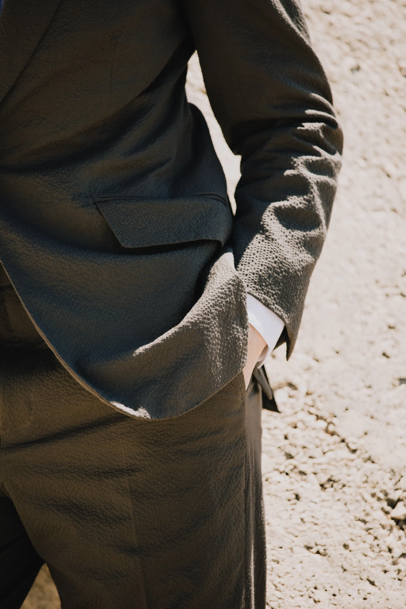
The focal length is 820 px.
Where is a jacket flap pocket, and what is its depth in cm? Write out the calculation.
Position in the image: (166, 219)
Opposite edges: (104, 217), (232, 220)
Span in the image = √((232 − 104)² + (220 − 217)²) = 128 px
Physical span ≈ 13.9 cm
Depth = focal length × physical span ÷ span in the image = 820 × 13.9 ÷ 128 = 89.0 cm
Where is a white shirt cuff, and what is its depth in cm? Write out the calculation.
Position in the image: (264, 324)
Opposite edges: (250, 294), (273, 348)
Span in the image = √((273 − 250)² + (348 − 294)²) = 59 px
Physical span ≈ 6.6 cm
Depth = focal length × physical span ÷ span in the image = 820 × 6.6 ÷ 59 = 91.7 cm
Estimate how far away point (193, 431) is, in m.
0.89
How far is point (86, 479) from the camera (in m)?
0.90
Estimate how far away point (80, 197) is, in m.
0.85
